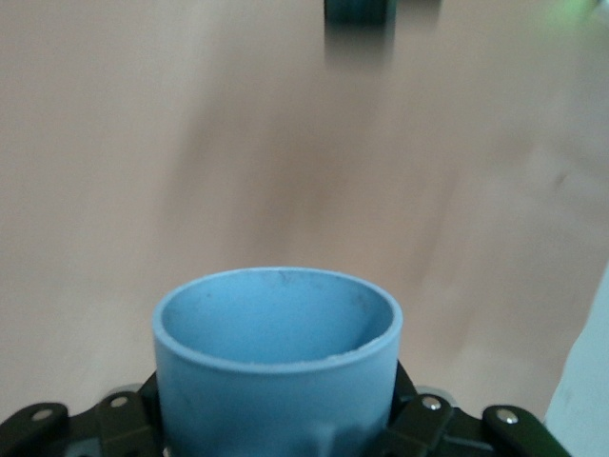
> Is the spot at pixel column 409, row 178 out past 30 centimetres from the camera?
yes
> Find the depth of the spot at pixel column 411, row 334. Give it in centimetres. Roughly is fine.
about 57 centimetres
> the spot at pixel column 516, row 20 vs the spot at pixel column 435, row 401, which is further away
the spot at pixel column 516, row 20
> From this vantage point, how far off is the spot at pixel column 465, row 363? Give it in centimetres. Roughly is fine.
about 60 centimetres
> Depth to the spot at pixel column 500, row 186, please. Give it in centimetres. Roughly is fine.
about 57 centimetres
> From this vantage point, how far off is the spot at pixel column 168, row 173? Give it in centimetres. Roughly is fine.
about 46 centimetres
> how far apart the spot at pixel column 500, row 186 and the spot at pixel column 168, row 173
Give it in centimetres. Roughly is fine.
about 49 centimetres
